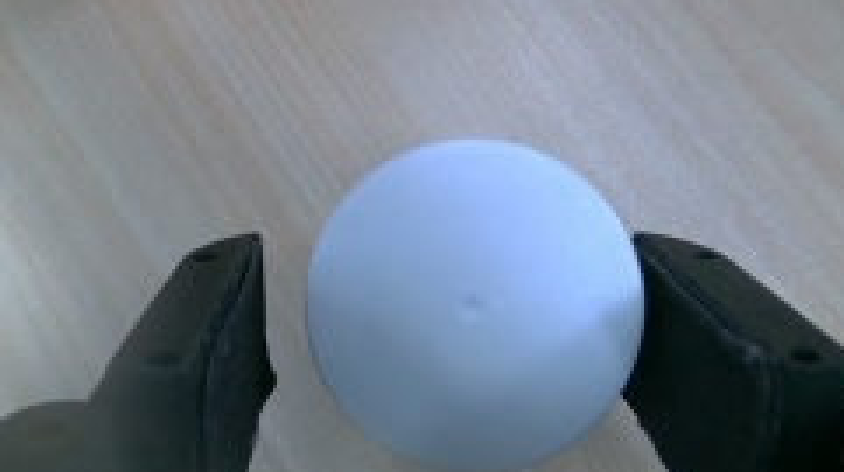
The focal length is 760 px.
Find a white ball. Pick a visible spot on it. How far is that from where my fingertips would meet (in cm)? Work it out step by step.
Where the fingertips would meet: pixel (437, 288), depth ≈ 11.2 cm
White ball: pixel (474, 288), depth ≈ 8.3 cm
Ahead = object depth − fingertip depth = 8.3 − 11.2 = -2.9 cm
Right of the fingertips ≈ 0.2 cm
Down from the fingertips ≈ -0.2 cm
Total distance = √(ahead² + right² + down²) = √((-2.9)² + 0.2² + (-0.2)²) = 2.9 cm
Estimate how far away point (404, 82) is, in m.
0.15
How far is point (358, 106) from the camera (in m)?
0.15
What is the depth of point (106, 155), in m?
0.15
